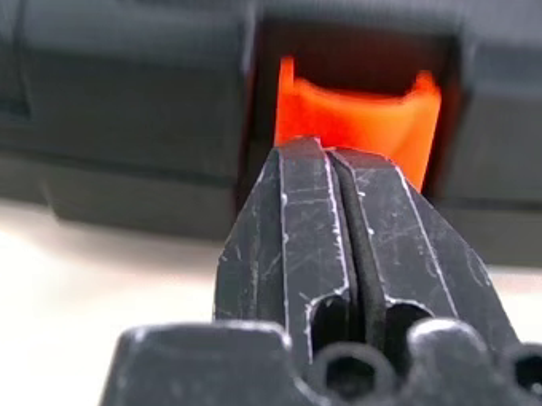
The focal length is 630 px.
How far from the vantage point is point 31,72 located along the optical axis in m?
0.111

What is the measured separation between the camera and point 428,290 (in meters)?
0.063

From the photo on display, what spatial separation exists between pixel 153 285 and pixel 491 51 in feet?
0.266

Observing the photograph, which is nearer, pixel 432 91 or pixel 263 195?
pixel 263 195

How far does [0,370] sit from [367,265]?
0.280 feet

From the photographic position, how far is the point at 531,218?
127 millimetres

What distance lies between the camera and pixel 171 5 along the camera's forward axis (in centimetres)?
10.7

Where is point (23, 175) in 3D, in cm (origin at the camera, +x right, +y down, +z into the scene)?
(-5.2, -0.6, 13.2)

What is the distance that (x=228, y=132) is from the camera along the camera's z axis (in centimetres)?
11.6

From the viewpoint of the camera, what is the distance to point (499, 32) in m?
0.104

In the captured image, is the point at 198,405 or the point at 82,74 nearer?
the point at 198,405

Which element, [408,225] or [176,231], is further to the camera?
[176,231]

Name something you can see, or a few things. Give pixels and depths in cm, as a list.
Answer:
- small orange latch (353, 117): 10.2 cm

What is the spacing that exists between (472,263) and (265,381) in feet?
0.099

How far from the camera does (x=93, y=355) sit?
12.4 centimetres

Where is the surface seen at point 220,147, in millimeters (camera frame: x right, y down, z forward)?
(-10, -11, 119)

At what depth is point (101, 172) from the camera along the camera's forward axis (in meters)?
0.126
